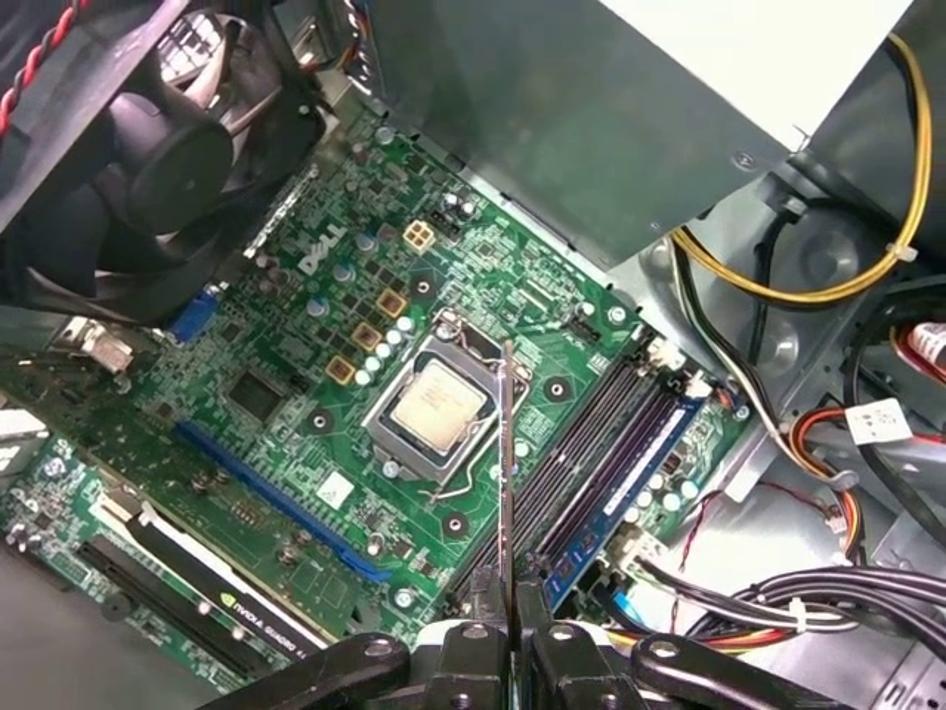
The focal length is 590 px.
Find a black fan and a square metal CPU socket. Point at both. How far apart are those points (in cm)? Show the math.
Black fan: pixel (163, 188), depth ≈ 15.6 cm
Square metal CPU socket: pixel (435, 413), depth ≈ 25.6 cm
Gap in the image plane ≈ 9.6 cm
Depth gap = 25.6 - 15.6 = 10.0 cm
Total distance = √(gap in the image plane² + depth gap²) = √(9.6² + 10.0²) = 13.9 cm
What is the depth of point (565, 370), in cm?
26.5
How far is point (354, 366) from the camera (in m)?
0.26
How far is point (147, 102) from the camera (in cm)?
14.3
